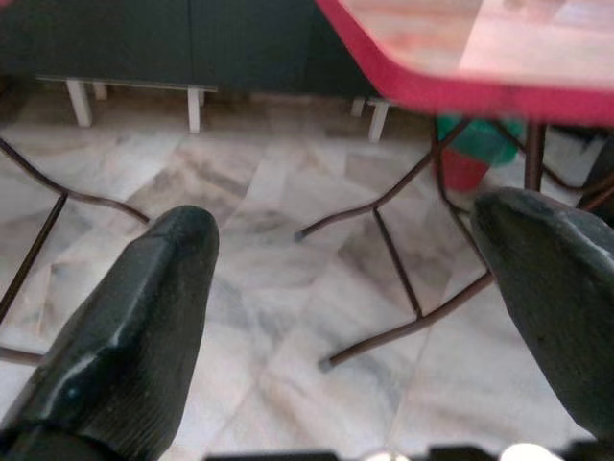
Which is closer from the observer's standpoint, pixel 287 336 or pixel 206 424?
pixel 206 424

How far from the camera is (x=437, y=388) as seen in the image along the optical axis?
0.870 m

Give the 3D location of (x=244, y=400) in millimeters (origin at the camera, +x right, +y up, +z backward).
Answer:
(-129, -355, -799)

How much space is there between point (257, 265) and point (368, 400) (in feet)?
1.472

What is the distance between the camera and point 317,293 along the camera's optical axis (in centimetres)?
102.8

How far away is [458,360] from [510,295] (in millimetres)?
951

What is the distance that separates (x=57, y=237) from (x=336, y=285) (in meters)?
0.757

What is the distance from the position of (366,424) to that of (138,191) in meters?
0.954

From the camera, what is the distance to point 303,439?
756 mm

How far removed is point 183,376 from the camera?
2.93 inches

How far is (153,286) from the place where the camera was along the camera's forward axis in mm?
63

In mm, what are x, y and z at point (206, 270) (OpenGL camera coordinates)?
(-22, -9, -86)

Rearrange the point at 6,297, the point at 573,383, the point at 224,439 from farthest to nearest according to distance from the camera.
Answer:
the point at 6,297 → the point at 224,439 → the point at 573,383

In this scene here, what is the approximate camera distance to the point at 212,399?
2.599 ft

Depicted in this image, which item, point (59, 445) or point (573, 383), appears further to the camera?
point (573, 383)

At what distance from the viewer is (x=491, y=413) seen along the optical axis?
2.766ft

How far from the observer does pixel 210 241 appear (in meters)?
0.092

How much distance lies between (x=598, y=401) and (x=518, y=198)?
4.1 centimetres

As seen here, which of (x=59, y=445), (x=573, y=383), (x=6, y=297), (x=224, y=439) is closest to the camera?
(x=59, y=445)

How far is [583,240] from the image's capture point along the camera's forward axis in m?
0.068

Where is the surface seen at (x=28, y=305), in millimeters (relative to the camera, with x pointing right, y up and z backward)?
(-624, -174, -866)

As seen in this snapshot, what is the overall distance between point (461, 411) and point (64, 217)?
1134 mm

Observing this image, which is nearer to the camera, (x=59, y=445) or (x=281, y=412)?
(x=59, y=445)
